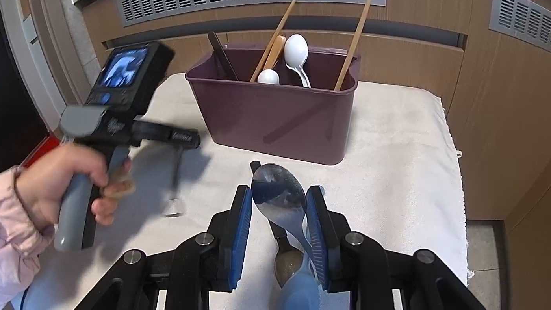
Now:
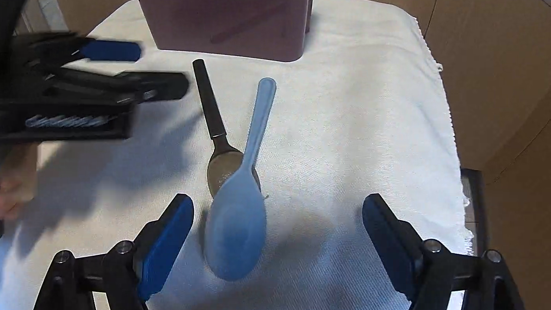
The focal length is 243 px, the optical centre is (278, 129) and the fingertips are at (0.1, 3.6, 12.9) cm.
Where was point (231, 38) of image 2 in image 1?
[282, 137]
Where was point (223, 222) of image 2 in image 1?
[291, 303]
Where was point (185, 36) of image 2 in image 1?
[240, 135]
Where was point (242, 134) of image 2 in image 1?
[300, 235]
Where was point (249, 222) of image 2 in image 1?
[311, 302]
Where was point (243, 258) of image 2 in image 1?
out of view
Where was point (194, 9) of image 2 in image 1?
[251, 119]
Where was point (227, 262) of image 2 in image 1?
out of view
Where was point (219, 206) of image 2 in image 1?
[288, 293]
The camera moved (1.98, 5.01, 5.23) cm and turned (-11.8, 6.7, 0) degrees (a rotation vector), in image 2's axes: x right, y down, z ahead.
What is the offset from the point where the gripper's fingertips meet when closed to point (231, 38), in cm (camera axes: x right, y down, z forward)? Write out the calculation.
In image 1: (282, 137)
Lens distortion: too large to triangulate
Depth by eye ≈ 22.1 cm
Right of the camera ≈ -4.6 cm
Down from the camera ≈ -8.9 cm
From the fingertips = (right, down, depth) - fingertips = (-4.6, -8.9, 22.1) - (0.1, 3.6, 12.9) = (-4.7, -12.5, 9.2) cm
Would the fingertips close on that exact spot? no
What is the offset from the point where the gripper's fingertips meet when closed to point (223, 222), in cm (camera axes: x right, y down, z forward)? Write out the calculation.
In image 1: (291, 303)
Lens distortion: too large to triangulate
Depth by eye ≈ 11.9 cm
Right of the camera ≈ -2.9 cm
Down from the camera ≈ 4.9 cm
From the fingertips = (right, down, depth) - fingertips = (-2.9, 4.9, 11.9) - (0.1, 3.6, 12.9) = (-3.0, 1.3, -1.0) cm
Would the fingertips close on that exact spot? maybe
